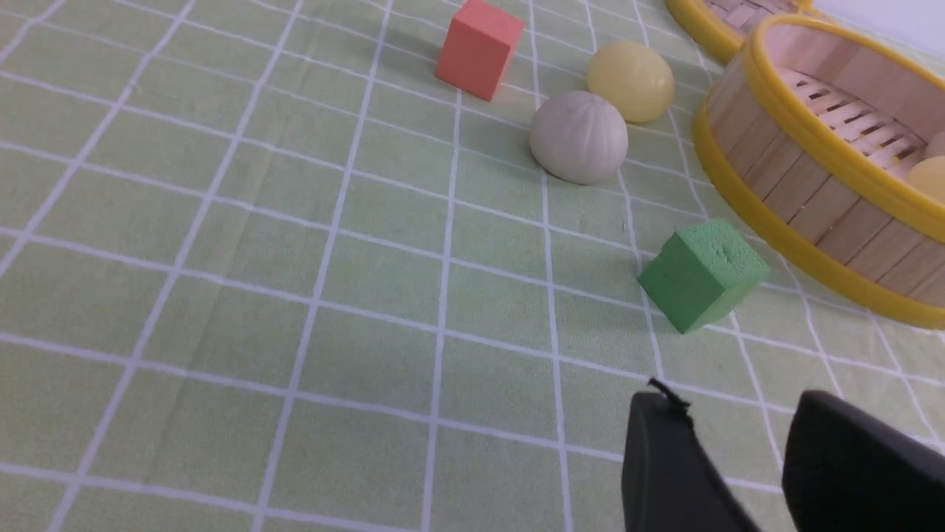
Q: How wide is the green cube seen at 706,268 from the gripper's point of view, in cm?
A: 4.8 cm
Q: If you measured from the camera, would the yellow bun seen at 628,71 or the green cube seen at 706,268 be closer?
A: The green cube
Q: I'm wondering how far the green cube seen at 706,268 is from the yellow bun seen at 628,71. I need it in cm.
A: 15.8 cm
